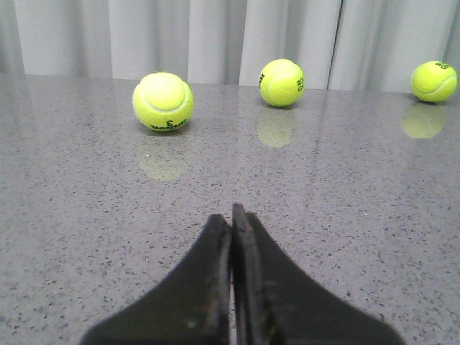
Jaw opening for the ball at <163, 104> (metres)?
Around 0.067 m across.
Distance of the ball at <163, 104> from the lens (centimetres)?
It's about 37.5 cm away.
